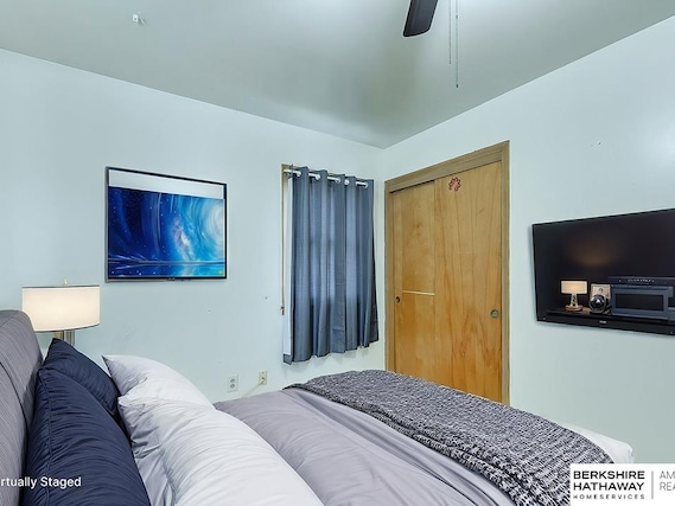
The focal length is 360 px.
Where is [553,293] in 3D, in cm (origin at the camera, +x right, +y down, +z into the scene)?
(143, 27, 234)

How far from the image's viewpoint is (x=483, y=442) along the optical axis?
3.92 feet

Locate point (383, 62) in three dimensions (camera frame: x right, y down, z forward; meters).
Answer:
(0.29, -1.20, 2.28)

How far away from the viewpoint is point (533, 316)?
8.15 ft

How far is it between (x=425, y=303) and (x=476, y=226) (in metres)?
0.93

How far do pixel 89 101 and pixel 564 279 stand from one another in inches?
131

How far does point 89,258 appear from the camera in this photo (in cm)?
247

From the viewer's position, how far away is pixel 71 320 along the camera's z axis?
2027 mm

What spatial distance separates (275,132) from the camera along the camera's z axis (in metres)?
3.26

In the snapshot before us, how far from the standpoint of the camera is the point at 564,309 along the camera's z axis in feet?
7.48

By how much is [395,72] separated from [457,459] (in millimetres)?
2245

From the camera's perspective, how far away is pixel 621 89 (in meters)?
2.04

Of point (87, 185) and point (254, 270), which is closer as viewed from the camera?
point (87, 185)

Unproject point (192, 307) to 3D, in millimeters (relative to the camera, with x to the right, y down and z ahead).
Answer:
(-1101, 417, 2822)

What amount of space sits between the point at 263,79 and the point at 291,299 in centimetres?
176

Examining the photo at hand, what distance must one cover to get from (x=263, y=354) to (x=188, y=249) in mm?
1092

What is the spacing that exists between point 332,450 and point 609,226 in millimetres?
2006

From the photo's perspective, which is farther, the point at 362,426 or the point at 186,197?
the point at 186,197

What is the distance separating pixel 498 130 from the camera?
2.73m

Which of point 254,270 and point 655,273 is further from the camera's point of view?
point 254,270

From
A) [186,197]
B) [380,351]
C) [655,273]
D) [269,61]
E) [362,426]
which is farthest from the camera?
[380,351]

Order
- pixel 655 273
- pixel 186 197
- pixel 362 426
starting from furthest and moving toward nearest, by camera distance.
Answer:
pixel 186 197 → pixel 655 273 → pixel 362 426

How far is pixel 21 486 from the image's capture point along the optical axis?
0.71 metres
